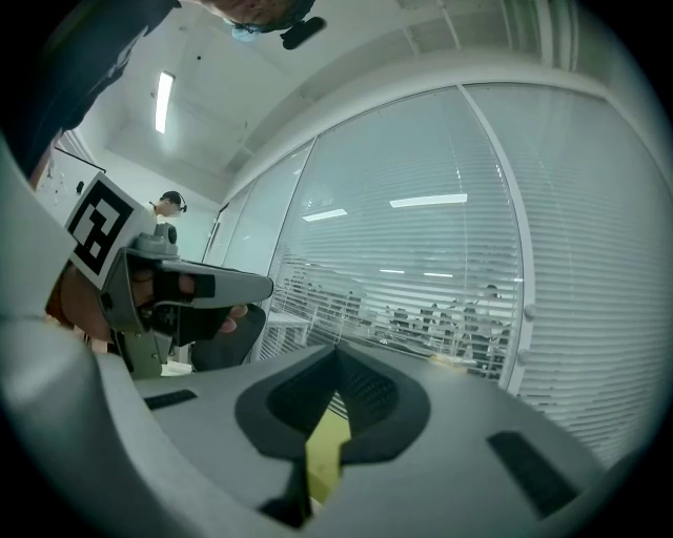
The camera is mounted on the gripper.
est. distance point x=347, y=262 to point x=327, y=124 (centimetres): 120.3
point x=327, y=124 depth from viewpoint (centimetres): 101.4
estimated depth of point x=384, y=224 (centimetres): 53.2
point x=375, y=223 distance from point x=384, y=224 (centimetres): 3.4
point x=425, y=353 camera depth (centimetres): 35.7
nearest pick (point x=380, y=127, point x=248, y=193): point x=380, y=127
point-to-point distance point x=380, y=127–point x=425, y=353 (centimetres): 102.9
